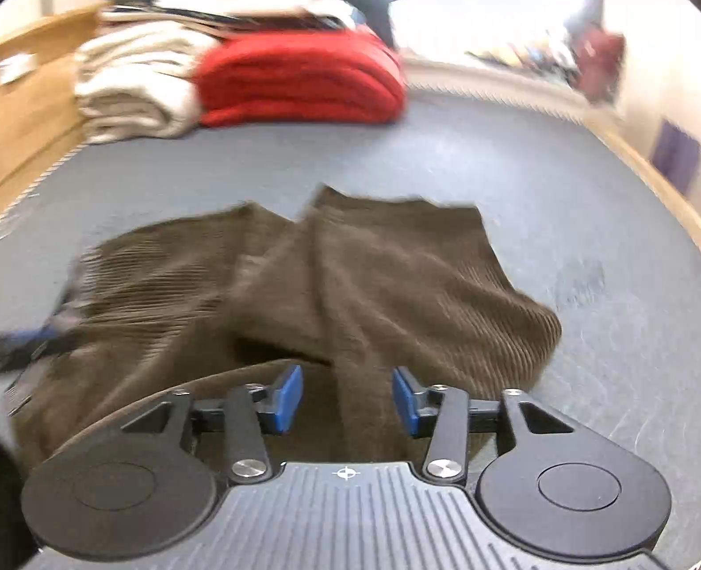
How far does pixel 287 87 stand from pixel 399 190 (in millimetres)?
574

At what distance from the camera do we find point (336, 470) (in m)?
0.06

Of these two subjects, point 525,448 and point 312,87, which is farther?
point 312,87

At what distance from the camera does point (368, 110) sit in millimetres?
742

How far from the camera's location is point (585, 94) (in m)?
1.10

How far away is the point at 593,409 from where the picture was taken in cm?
19.0

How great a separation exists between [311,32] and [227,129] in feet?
1.23

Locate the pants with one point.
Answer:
(350, 281)

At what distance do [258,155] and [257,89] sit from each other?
0.43 m

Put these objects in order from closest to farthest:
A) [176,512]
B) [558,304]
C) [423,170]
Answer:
1. [176,512]
2. [558,304]
3. [423,170]

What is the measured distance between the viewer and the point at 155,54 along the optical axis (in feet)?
2.26

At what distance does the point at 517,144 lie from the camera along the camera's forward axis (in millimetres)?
557

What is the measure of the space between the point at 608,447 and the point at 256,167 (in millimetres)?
485

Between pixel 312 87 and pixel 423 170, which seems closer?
pixel 423 170

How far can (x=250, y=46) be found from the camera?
681mm

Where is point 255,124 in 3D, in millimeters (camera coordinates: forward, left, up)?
(605, 191, 327)

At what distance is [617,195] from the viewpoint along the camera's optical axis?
1.475 ft

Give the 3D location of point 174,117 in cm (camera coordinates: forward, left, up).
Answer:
(73.2, 47.5, 46.0)
